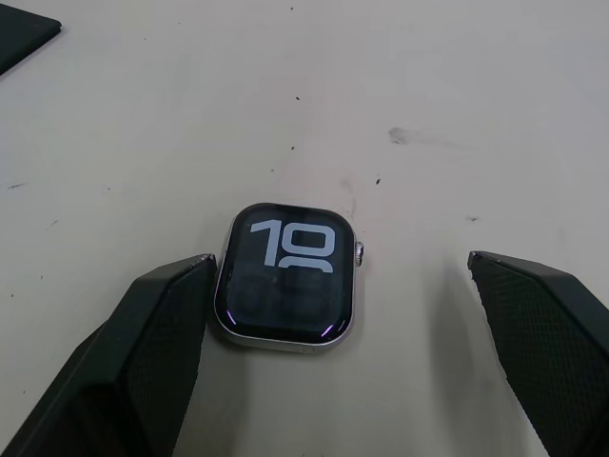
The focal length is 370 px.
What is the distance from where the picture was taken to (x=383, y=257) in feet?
0.365

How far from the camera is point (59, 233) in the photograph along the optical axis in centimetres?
10.6

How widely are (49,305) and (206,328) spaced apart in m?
0.040

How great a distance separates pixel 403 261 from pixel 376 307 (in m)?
0.018

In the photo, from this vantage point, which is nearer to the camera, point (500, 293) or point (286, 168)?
point (500, 293)

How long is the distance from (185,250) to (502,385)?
0.091 metres

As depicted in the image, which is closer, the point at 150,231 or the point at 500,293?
the point at 500,293

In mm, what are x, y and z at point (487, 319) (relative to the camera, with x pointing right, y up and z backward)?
(47, -24, -96)

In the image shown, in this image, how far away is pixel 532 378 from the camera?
0.244 feet

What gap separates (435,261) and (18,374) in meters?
0.110

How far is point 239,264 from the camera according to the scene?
0.317 ft

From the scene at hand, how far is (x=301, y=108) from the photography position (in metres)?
0.145

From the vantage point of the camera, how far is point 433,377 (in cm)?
9.3

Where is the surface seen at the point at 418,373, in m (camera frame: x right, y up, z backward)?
(0.029, -0.037, -0.094)

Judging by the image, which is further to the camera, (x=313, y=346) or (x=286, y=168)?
(x=286, y=168)

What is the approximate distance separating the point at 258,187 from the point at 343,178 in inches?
1.13

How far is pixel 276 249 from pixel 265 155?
0.143 feet

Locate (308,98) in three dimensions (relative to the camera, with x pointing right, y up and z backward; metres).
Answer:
(0.002, 0.051, -0.149)

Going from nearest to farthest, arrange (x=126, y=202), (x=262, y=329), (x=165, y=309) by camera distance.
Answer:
(x=165, y=309) < (x=262, y=329) < (x=126, y=202)

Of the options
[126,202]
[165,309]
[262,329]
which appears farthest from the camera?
[126,202]

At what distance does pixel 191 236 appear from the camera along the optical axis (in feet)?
0.355

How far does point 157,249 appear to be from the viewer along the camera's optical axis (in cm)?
10.5

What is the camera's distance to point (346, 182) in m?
0.127
